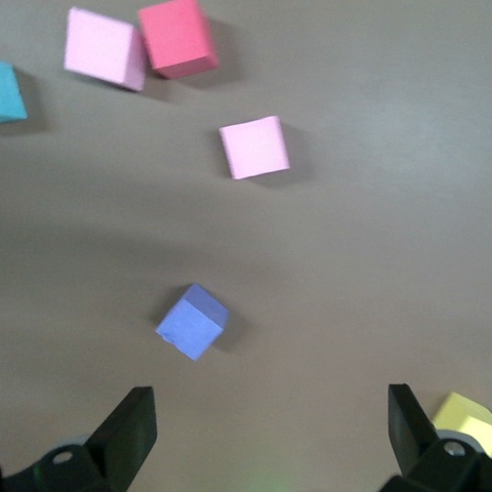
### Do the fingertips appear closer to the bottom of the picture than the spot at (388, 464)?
no

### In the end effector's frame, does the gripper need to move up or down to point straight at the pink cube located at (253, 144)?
up

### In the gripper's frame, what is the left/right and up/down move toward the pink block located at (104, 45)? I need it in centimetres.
19.2 to the left; 24.2 up

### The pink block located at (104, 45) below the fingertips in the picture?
no

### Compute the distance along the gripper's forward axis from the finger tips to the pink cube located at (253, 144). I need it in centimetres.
29.3

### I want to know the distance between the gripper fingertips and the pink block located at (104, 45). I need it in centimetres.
41.8

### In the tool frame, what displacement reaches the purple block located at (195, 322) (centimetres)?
11.3 to the left; 6.9 down; 31.7 forward

